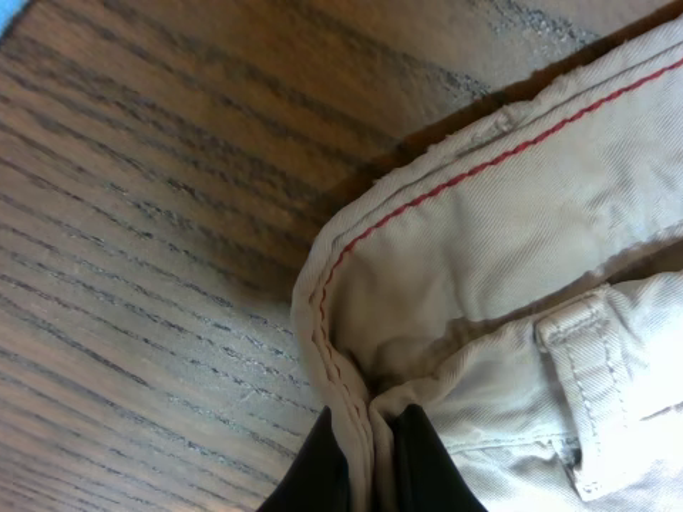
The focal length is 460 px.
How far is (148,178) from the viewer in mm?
82

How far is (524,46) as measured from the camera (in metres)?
0.073

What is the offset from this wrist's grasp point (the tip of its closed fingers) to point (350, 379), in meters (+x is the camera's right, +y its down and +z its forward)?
(-0.005, -0.010, -0.005)

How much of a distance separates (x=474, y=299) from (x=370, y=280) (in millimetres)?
20

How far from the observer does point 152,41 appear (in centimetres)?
7.3

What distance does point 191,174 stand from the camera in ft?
0.268

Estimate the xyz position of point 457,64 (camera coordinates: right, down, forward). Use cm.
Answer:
(1.9, -3.1, 7.4)

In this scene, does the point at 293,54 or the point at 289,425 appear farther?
the point at 289,425

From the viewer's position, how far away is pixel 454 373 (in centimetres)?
9.1

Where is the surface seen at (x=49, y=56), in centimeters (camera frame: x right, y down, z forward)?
(-4.4, -3.0, 7.4)

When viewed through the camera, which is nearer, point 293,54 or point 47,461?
point 293,54

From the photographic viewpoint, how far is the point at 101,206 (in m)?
0.084

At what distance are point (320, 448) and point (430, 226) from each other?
4.1cm

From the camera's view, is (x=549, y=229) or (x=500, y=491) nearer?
(x=549, y=229)

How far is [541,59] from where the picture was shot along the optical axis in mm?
74

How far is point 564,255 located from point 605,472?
0.059m

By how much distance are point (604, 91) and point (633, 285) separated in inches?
1.51

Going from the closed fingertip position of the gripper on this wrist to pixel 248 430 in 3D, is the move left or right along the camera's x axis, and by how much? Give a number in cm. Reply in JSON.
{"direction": "left", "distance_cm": 2.8}

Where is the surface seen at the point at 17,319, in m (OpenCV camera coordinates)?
(-0.062, 0.012, 0.093)

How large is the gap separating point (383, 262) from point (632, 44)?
0.055 meters

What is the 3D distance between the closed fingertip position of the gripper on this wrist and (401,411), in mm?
12

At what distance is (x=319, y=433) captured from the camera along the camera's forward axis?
0.077m

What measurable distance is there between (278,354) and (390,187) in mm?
43

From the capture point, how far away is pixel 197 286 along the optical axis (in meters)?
0.091

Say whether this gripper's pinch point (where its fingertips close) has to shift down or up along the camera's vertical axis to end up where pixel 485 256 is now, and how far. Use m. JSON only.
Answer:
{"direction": "up", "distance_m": 0.034}
